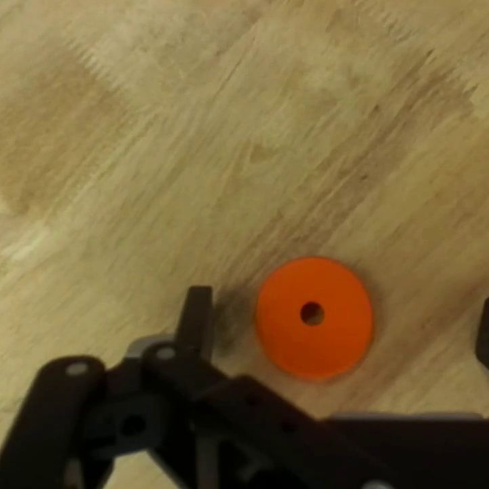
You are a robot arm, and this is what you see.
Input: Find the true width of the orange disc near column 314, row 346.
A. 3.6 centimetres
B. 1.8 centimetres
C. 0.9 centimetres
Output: A.
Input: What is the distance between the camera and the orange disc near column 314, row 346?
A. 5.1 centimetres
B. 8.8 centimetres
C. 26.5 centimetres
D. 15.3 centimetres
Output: D.
